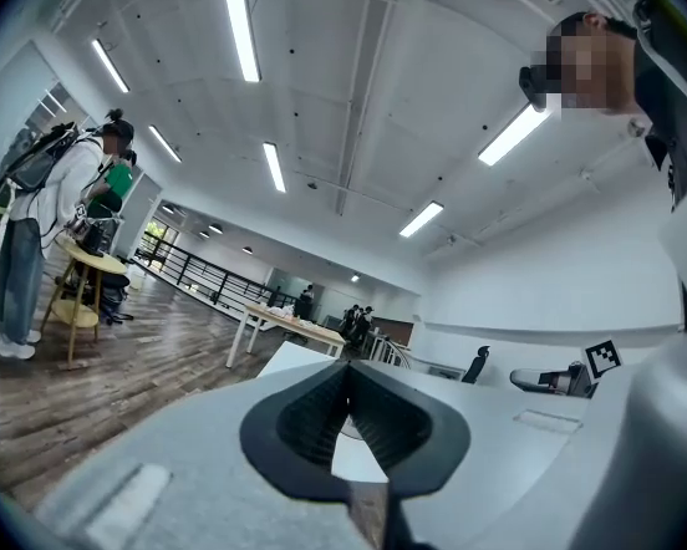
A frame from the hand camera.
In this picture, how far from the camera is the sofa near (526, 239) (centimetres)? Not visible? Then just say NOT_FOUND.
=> NOT_FOUND
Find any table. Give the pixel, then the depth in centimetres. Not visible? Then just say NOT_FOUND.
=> (279, 356), 76 centimeters
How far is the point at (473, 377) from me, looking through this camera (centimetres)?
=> That's 203 centimeters.
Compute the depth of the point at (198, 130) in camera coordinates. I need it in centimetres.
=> Estimated at 316 centimeters.
